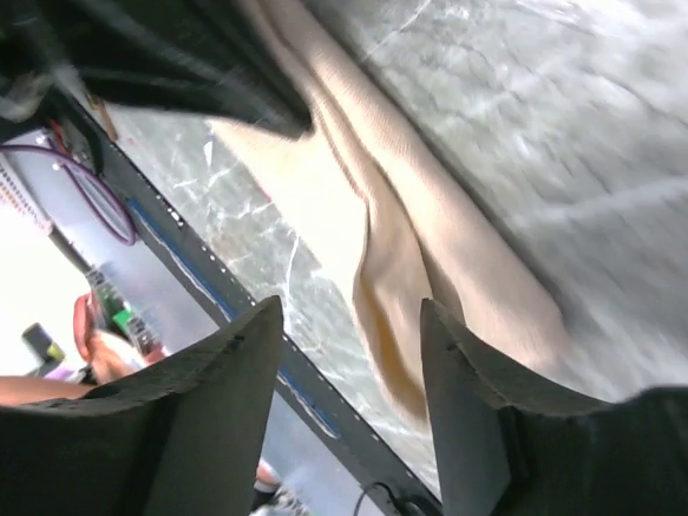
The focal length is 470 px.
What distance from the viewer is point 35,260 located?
2.306 metres

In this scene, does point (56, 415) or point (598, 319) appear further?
point (598, 319)

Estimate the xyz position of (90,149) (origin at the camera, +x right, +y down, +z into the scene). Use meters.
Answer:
(-0.232, -0.099, 0.431)

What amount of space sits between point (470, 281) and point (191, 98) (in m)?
0.125

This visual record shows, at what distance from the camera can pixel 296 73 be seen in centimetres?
16.9

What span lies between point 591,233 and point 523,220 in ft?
0.072

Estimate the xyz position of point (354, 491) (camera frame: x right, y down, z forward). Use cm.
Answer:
(1.1, 24.3, 48.3)

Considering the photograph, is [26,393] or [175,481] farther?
[26,393]

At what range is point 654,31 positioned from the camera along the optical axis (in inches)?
3.89

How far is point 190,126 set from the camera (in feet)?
0.936

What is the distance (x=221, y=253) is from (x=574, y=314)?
27.9 centimetres

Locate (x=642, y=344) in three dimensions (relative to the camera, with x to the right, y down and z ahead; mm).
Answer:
(97, 28, 145)

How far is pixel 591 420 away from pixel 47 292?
2736 mm

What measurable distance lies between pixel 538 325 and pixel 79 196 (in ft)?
2.061

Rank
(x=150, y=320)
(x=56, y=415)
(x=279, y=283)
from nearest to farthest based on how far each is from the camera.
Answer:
(x=56, y=415), (x=279, y=283), (x=150, y=320)

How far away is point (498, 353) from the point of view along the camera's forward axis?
0.317 feet

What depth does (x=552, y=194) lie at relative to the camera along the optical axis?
5.47 inches

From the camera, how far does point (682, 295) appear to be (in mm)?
127

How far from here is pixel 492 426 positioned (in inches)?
2.48

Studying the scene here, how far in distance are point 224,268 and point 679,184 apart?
0.328 meters

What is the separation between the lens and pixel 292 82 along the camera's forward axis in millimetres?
171

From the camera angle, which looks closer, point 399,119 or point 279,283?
point 399,119

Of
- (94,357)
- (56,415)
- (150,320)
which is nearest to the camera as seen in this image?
(56,415)
